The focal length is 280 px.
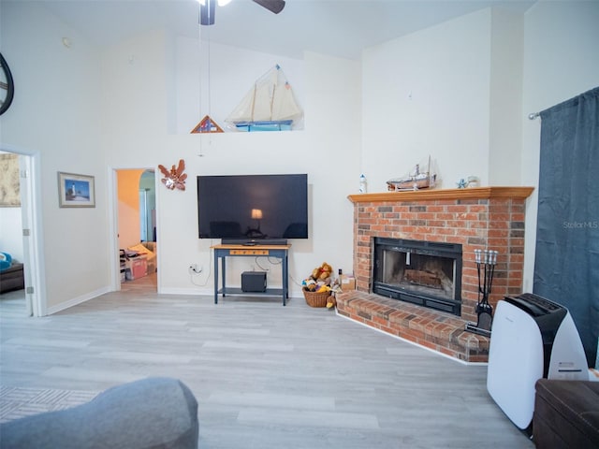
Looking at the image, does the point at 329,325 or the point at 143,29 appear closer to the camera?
the point at 329,325

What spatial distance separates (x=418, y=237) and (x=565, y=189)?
120 cm

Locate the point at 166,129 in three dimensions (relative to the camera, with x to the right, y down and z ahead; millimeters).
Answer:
(-1940, -1382, 4004)

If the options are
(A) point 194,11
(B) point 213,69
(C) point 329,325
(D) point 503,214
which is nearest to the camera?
(D) point 503,214

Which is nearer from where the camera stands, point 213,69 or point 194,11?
point 194,11

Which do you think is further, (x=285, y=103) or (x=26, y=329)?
(x=285, y=103)

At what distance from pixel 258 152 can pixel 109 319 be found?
2.76 metres

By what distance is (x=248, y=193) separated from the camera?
3719 millimetres

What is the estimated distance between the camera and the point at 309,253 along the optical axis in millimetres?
3896

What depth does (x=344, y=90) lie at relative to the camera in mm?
3719

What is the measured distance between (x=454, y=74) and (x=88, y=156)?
4.69 metres

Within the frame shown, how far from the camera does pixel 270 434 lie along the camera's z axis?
1.55m

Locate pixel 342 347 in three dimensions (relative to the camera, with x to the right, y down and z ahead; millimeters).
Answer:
(385, 1112, 2486)

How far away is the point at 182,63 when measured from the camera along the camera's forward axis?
417 cm

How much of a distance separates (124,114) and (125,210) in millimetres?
1879

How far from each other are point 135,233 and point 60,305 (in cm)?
221

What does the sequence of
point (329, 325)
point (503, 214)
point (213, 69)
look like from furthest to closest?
point (213, 69) > point (329, 325) > point (503, 214)

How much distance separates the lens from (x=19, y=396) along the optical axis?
1868 mm

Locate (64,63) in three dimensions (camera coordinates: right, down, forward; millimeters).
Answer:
(-3002, -2059, 3510)

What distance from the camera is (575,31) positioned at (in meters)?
2.04

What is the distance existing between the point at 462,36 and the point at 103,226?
5110mm

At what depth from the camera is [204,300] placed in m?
3.80

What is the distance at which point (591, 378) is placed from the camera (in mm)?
1731
